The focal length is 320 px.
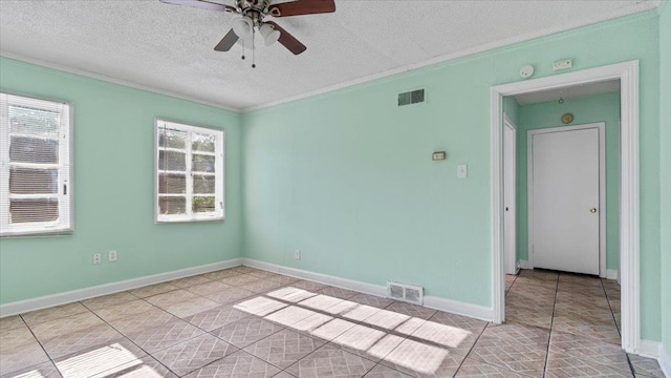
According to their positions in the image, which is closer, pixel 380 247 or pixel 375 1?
pixel 375 1

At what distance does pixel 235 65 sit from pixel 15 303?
3313 millimetres

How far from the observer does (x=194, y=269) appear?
467 cm

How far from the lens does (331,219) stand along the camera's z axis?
4.21m

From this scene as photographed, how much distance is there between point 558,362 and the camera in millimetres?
2271

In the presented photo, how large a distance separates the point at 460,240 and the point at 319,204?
1914 mm

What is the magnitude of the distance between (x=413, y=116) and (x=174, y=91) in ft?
10.7

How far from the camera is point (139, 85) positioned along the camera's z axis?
13.4ft

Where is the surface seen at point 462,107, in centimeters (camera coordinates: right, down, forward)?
(127, -81, 316)

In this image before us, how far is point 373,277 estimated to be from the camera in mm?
3799

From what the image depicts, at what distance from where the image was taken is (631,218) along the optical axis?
238 centimetres

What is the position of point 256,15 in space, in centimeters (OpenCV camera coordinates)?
(-55, -121, 222)

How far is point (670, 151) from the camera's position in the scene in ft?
6.88

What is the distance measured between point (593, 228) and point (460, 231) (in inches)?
108

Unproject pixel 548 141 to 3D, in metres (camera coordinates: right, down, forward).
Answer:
(3.24, -0.72, 4.82)

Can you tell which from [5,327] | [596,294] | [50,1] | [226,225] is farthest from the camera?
[226,225]

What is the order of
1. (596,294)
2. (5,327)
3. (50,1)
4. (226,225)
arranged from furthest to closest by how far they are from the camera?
(226,225)
(596,294)
(5,327)
(50,1)

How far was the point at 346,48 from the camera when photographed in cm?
307

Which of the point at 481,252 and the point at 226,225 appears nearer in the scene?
the point at 481,252

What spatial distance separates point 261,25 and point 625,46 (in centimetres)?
278

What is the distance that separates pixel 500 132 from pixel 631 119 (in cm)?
90

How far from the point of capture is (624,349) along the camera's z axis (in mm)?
2414

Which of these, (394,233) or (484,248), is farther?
(394,233)
